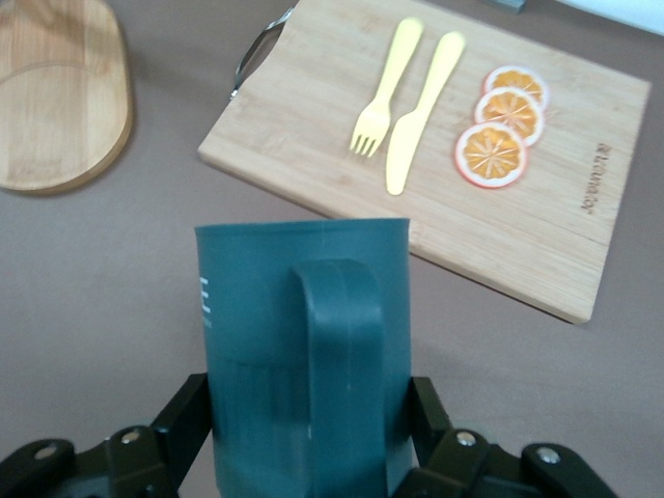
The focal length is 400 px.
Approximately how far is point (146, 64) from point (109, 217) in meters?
0.15

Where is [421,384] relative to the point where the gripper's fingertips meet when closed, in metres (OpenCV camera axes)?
(0.042, -0.015, -0.019)

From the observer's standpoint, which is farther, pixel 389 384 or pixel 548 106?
pixel 548 106

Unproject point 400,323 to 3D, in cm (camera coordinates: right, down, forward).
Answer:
(2.1, 2.2, 12.9)

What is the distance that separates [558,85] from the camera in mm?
356

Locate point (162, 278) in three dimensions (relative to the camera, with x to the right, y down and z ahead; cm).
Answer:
(-13.2, 1.9, 30.7)

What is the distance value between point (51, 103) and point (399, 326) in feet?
1.23

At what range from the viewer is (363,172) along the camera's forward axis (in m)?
0.32

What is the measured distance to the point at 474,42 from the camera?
1.209 ft

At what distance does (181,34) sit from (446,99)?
0.26 meters

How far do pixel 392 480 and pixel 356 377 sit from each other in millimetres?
42

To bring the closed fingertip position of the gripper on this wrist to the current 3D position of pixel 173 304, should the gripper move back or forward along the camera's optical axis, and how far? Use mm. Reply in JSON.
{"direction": "forward", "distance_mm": 136}

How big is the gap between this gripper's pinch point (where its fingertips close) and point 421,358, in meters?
0.15

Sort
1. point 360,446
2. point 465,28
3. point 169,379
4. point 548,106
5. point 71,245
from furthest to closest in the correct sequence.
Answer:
1. point 465,28
2. point 548,106
3. point 71,245
4. point 169,379
5. point 360,446

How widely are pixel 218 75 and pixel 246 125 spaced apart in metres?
0.08

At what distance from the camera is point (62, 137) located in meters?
0.34

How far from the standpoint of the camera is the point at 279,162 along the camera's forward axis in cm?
32.4

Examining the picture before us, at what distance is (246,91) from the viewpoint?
345 millimetres

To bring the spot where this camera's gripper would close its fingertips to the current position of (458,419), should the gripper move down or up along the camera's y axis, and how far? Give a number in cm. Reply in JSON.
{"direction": "down", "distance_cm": 5.4}

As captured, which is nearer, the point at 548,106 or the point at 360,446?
the point at 360,446

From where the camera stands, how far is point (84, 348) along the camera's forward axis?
0.29 metres

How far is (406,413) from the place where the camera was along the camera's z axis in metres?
0.14

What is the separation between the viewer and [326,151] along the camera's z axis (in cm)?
32.8

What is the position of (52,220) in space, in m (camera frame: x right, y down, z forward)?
(-0.227, -0.026, 0.320)

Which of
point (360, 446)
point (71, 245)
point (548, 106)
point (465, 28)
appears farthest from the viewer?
point (465, 28)

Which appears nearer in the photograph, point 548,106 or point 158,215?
point 158,215

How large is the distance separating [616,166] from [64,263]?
0.45 metres
